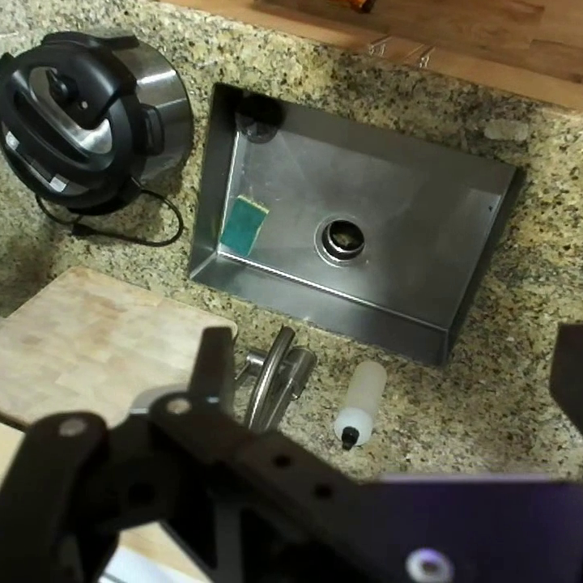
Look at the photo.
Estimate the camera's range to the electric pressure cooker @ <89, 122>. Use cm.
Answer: 79.0 cm
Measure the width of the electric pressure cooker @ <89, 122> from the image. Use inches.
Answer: 11.3 in
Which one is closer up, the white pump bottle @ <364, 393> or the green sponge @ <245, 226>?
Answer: the white pump bottle
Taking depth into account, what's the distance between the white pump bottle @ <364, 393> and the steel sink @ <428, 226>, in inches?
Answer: 13.2 in
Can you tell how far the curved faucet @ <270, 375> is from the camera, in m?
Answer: 0.793 m
